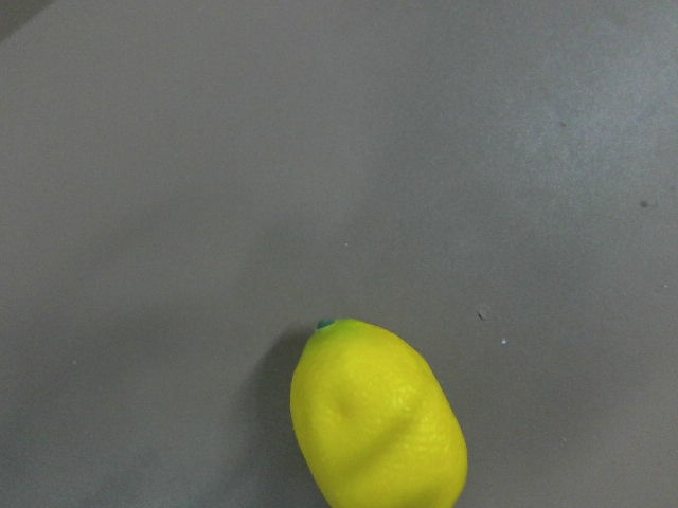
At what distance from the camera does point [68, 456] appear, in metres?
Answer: 0.231
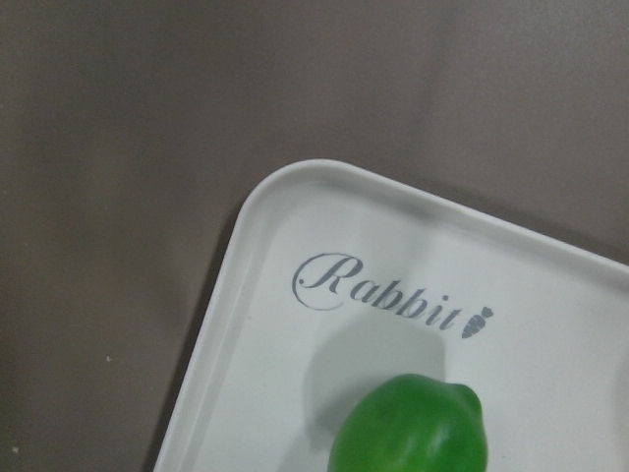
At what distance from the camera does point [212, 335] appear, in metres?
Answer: 0.195
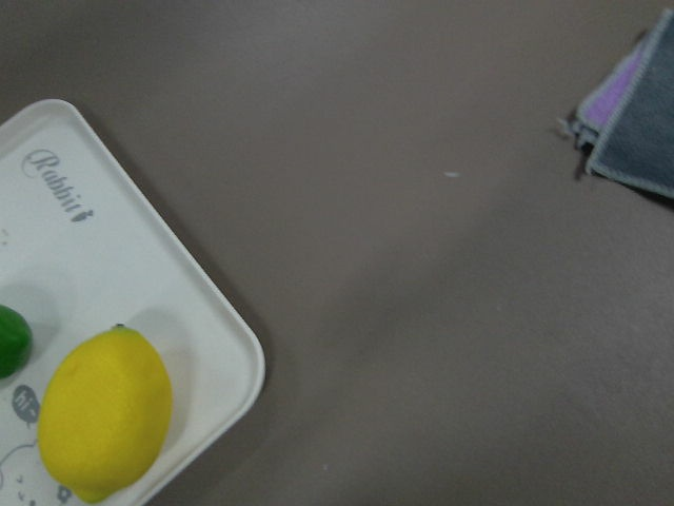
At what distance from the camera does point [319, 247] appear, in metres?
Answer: 0.321
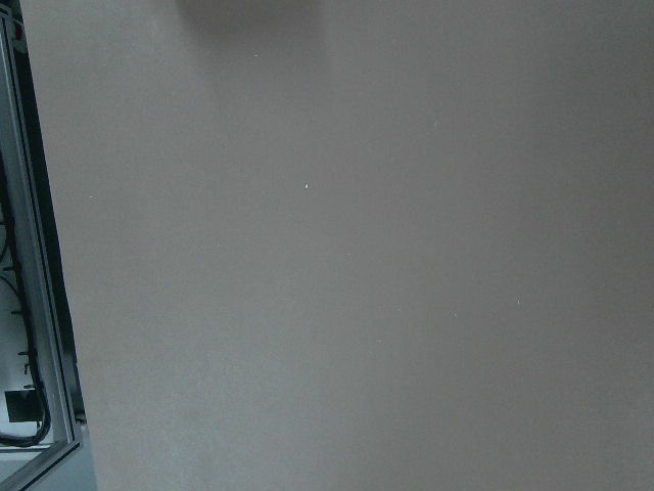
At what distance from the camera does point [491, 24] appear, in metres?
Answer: 0.377
